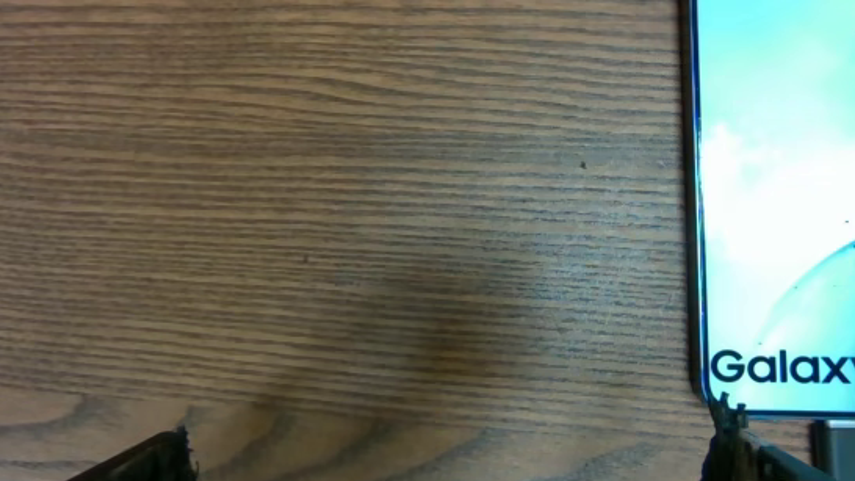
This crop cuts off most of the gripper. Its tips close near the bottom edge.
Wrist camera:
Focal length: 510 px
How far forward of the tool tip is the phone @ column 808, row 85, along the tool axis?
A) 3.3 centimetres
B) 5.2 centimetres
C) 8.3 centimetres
C) 8.3 centimetres
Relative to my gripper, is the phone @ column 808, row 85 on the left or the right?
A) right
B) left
A) right
